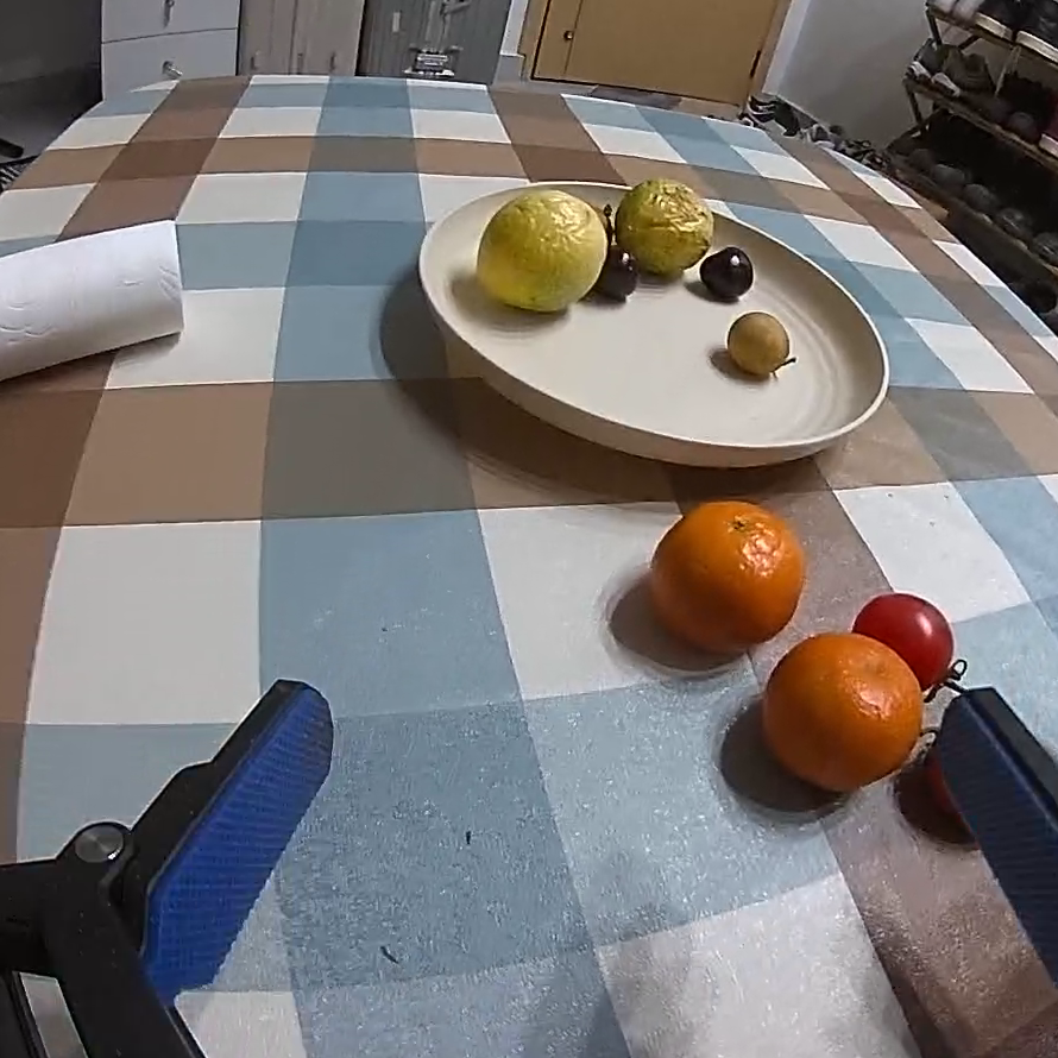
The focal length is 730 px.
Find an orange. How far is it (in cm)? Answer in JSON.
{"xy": [729, 565], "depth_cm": 18.4}
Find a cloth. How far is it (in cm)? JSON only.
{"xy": [558, 973], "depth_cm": 12.9}
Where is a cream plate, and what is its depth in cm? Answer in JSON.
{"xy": [637, 377], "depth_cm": 28.4}
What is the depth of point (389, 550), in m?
0.200
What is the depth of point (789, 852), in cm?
16.3
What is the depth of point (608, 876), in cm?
14.9
